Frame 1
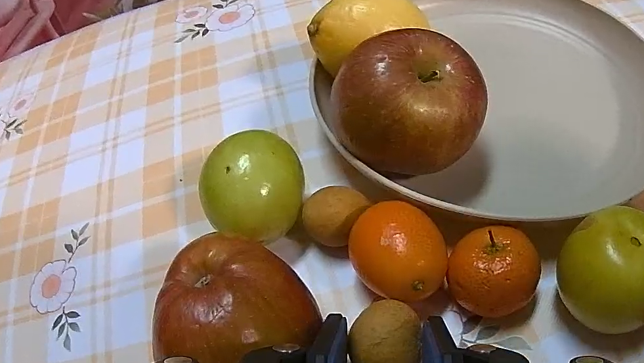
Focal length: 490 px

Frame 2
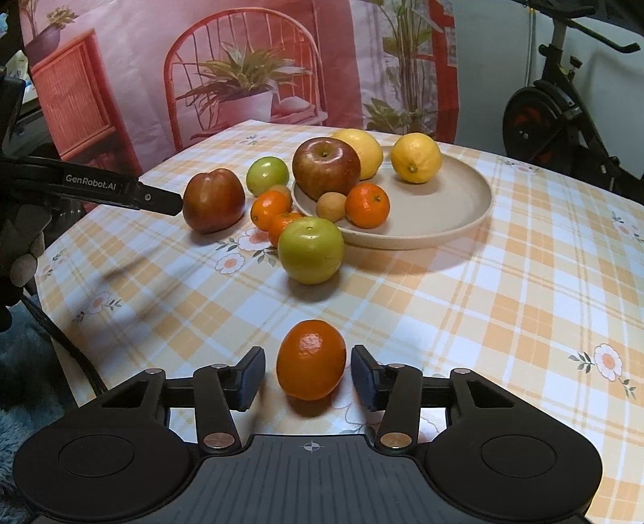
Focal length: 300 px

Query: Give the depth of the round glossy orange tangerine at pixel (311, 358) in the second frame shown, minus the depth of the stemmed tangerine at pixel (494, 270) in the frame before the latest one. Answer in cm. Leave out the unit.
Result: -4.5
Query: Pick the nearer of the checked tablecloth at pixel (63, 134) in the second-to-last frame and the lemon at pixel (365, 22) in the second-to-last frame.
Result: lemon
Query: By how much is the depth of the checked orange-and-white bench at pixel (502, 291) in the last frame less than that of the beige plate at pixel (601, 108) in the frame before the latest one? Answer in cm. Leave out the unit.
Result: 6.5
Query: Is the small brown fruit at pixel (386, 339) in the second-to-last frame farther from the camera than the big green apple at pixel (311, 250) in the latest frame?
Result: No
